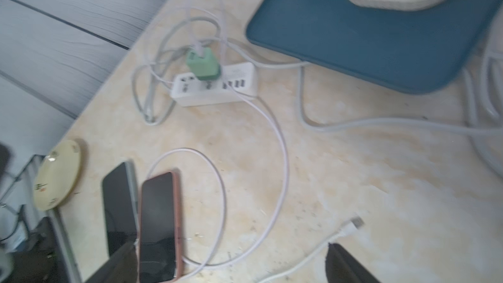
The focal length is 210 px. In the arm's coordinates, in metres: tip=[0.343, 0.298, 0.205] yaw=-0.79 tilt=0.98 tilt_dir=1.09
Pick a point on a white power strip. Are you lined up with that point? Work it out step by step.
White power strip: pixel (215, 84)
Spot straight below the gripper: (301, 239)
Error right in the image ≈ -0.104 m
Error up in the image ≈ 0.212 m
Image right, in the arm's axes = (cos(yaw), sin(yaw)) = (cos(-0.79), sin(-0.79)) = (0.704, -0.710)
Image up, in the arm's axes = (-sin(yaw), cos(yaw)) = (0.710, 0.704)
Move = error right × image right + error up × image up = -0.104 × (0.704, -0.710) + 0.212 × (0.710, 0.704) = (0.077, 0.223) m
Target = tip + move = (0.343, 0.298) + (0.077, 0.223) = (0.420, 0.521) m
Distance to move = √(0.077² + 0.223²) = 0.236 m
Lined up (within 0.02 m)? 0.236 ≥ 0.02, so no
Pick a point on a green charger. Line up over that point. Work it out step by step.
Green charger: pixel (204, 67)
Spot straight below the gripper: (301, 239)
Error right in the image ≈ -0.107 m
Error up in the image ≈ 0.220 m
Image right, in the arm's axes = (cos(yaw), sin(yaw)) = (cos(-0.79), sin(-0.79)) = (0.704, -0.710)
Image up, in the arm's axes = (-sin(yaw), cos(yaw)) = (0.710, 0.704)
Move = error right × image right + error up × image up = -0.107 × (0.704, -0.710) + 0.220 × (0.710, 0.704) = (0.081, 0.231) m
Target = tip + move = (0.343, 0.298) + (0.081, 0.231) = (0.424, 0.529) m
Distance to move = √(0.081² + 0.231²) = 0.245 m
Lined up to begin with (within 0.02 m)? 0.245 ≥ 0.02, so no
